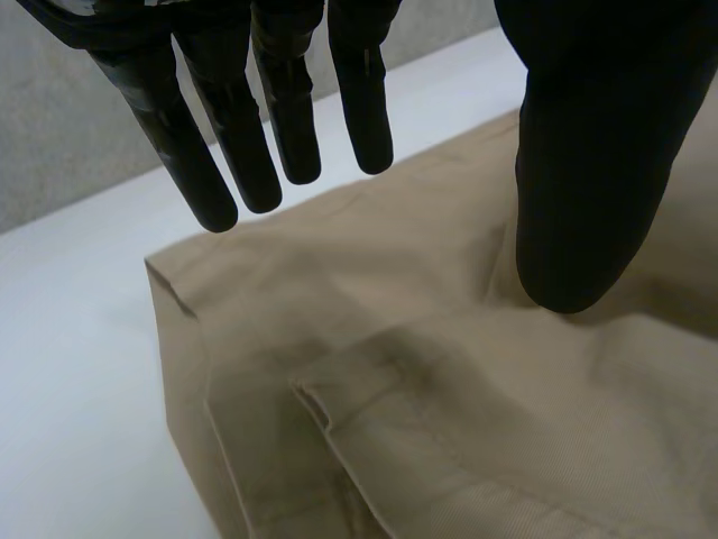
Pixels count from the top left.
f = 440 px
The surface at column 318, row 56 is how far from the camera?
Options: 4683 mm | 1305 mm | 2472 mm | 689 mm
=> 689 mm
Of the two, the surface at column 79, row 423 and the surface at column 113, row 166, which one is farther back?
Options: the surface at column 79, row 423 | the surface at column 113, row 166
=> the surface at column 113, row 166
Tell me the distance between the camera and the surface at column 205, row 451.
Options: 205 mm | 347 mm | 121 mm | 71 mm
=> 205 mm
